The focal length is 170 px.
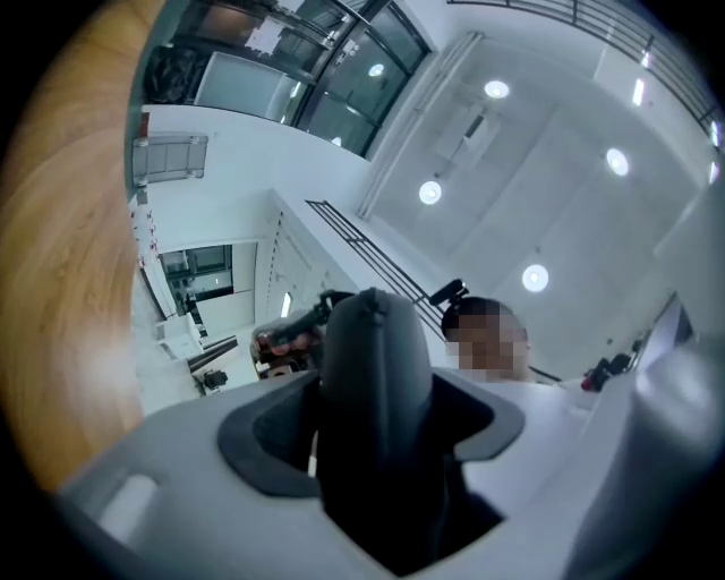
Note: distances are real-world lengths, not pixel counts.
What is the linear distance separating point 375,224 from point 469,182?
2.280 meters

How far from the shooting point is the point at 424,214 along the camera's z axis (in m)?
3.574

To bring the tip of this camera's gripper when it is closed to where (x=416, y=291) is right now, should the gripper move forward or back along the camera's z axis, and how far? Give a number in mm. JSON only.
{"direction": "forward", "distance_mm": 2346}

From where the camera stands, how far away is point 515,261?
9.061 ft

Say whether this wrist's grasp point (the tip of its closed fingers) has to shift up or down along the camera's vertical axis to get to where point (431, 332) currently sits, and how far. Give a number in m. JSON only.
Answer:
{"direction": "down", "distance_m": 0.463}

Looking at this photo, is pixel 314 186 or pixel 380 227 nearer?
pixel 314 186

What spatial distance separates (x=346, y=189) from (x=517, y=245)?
375.9cm

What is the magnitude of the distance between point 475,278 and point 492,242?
807mm

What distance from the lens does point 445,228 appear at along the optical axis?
3.402m

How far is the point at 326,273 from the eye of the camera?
2113mm

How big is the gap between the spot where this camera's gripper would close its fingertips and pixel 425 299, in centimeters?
242.2

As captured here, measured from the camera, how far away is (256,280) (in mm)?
3754

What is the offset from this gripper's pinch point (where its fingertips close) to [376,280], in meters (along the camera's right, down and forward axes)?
(0.057, -0.141, 1.964)

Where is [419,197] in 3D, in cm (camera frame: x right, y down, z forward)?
(107.9, -201.3, 349.3)

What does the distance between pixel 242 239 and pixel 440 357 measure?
3663 millimetres

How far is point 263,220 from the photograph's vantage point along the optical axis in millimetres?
2764

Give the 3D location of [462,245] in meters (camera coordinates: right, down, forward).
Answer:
(1.925, -0.893, 3.306)

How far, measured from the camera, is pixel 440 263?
11.986ft

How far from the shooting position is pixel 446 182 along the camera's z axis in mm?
3135

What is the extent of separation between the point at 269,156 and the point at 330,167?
3.898 feet

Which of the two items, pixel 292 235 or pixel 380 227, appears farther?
pixel 380 227

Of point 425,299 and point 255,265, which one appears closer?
point 425,299

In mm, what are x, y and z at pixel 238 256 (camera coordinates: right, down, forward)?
(-2847, -665, 3097)

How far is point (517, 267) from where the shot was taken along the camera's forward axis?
277.7 cm

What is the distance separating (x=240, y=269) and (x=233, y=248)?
22.67 inches
